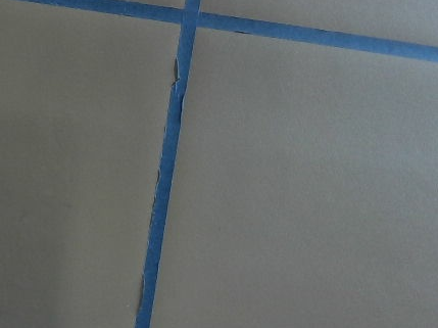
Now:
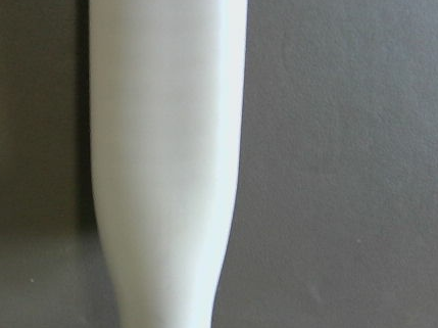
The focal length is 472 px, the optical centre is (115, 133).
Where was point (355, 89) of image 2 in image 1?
[16, 272]
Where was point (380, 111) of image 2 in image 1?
[30, 285]
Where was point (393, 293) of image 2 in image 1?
out of view
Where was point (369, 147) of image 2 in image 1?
[24, 304]
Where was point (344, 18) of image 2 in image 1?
[8, 234]
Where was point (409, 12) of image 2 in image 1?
[44, 232]
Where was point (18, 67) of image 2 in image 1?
out of view
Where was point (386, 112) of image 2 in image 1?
[33, 285]
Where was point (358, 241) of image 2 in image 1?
out of view
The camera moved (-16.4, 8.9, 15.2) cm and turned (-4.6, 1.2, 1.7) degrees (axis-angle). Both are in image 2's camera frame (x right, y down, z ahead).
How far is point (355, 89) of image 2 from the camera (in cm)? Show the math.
Same point in image 1: (16, 272)
Lens distortion: small
Without the rotation = (16, 272) rotated by (4.6, -1.2, -1.7) degrees = (11, 235)
Disparity in x = 11 - 355 = -344 px
Pixels from centre = 11 - 115 = -104 px
Depth = (focal length * move right - pixels from centre * move ahead) / disparity = (472 * (-16.4) - (-104) * 15.2) / (-344) = (-7740.8 - (-1580.8)) / (-344) = -6160 / (-344) = 17.9 cm
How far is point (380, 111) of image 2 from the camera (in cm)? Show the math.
Same point in image 1: (30, 285)
Lens distortion: small
Without the rotation = (30, 285) rotated by (4.6, -1.2, -1.7) degrees = (26, 247)
Disparity in x = 26 - 380 = -354 px
Pixels from centre = 26 - 115 = -89 px
Depth = (focal length * move right - pixels from centre * move ahead) / disparity = (472 * (-16.4) - (-89) * 15.2) / (-354) = (-7740.8 - (-1352.8)) / (-354) = -6388 / (-354) = 18.0 cm
